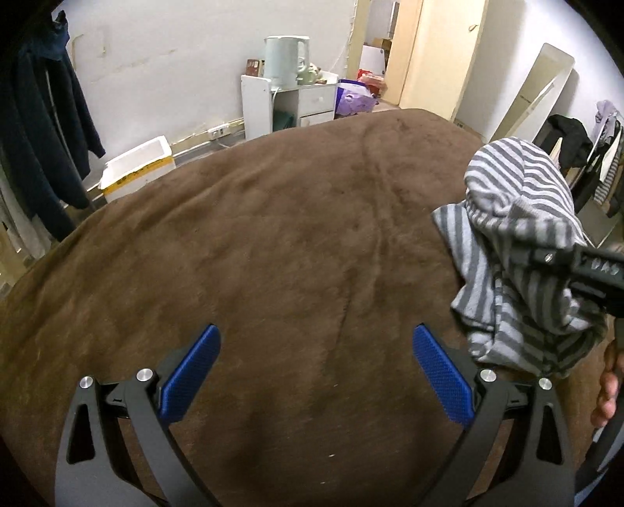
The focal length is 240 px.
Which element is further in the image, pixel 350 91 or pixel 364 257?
pixel 350 91

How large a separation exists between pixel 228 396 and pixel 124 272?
0.15 meters

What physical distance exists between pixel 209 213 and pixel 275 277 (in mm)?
100

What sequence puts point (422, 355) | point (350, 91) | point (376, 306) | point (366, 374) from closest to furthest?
1. point (422, 355)
2. point (366, 374)
3. point (376, 306)
4. point (350, 91)

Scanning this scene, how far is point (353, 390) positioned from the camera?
0.16m

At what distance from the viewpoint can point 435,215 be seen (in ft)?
0.89

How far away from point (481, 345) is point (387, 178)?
0.23m

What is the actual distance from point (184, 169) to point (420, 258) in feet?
0.97

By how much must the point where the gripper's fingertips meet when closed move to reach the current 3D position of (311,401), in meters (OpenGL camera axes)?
(-0.003, -0.064, -0.017)

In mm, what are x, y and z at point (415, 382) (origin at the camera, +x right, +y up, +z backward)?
(78, -97, -161)

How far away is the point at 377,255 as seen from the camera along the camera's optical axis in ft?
0.75

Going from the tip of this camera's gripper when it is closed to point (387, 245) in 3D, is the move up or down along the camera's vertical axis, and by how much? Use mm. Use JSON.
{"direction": "up", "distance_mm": 49}

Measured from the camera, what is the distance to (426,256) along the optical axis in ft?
0.78

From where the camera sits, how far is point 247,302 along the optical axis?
184 millimetres

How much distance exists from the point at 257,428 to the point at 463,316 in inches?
7.66

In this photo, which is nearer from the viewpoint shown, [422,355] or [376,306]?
[422,355]

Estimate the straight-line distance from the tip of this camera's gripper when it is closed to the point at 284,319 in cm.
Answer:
5.7

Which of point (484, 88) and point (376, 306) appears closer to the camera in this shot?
point (376, 306)

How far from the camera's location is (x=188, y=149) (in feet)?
3.28

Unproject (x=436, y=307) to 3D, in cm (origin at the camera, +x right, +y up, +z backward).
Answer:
(11.2, -4.5, -20.3)

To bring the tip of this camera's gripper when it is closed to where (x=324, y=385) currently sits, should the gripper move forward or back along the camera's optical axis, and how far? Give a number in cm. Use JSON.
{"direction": "forward", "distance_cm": 2.5}

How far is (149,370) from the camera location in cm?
6.5

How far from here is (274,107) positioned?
1.00 m

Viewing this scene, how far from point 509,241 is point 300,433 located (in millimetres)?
216

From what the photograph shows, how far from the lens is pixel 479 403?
0.177 feet

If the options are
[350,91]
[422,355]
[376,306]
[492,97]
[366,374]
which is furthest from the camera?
[492,97]

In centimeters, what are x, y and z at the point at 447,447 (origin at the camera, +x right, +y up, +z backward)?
(10.6, -15.1, -12.8)
